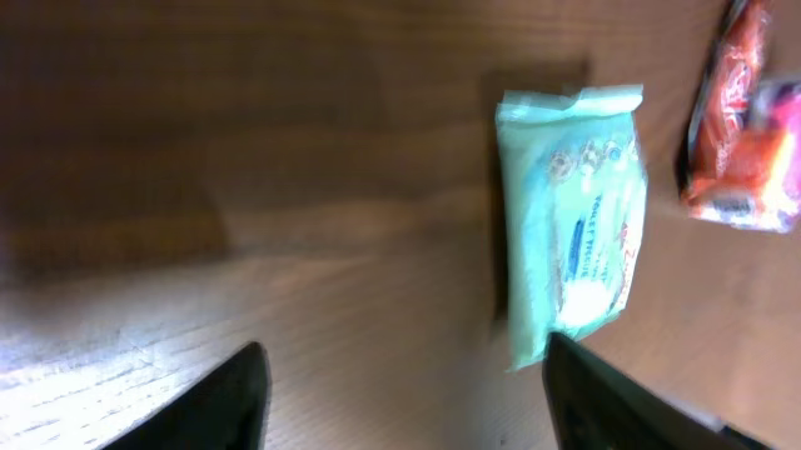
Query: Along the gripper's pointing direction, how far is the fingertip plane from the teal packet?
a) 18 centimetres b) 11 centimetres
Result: b) 11 centimetres
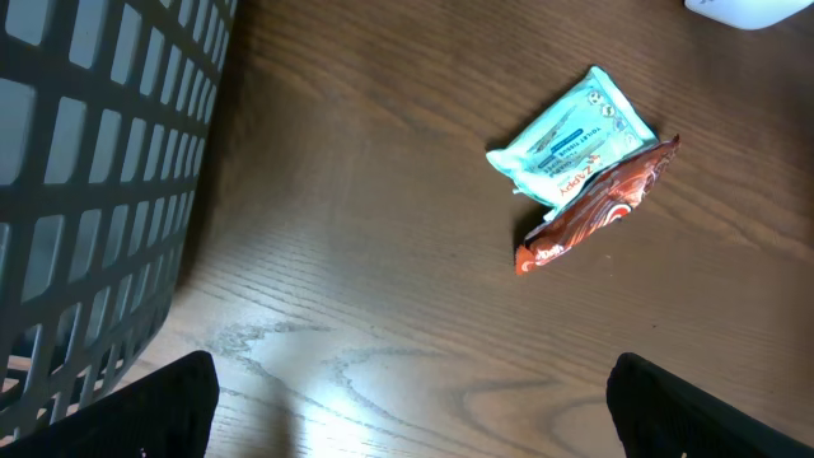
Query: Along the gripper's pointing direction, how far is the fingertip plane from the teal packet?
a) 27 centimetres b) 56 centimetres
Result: a) 27 centimetres
